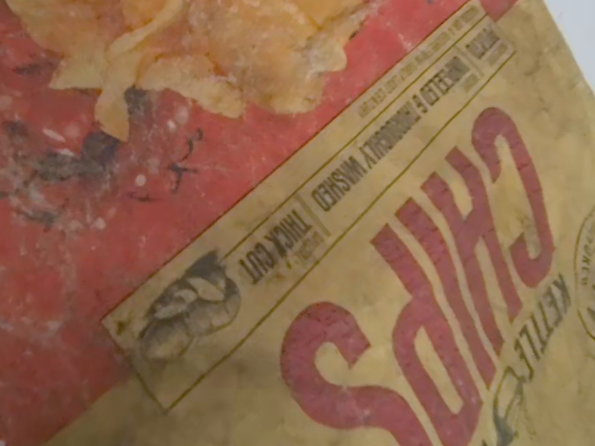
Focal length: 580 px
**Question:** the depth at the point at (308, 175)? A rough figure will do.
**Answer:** Approximately 15 cm.

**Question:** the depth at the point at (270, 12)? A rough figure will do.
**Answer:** Approximately 15 cm.

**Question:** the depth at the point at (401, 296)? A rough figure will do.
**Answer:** Approximately 16 cm.

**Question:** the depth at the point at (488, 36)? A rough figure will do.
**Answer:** Approximately 20 cm.

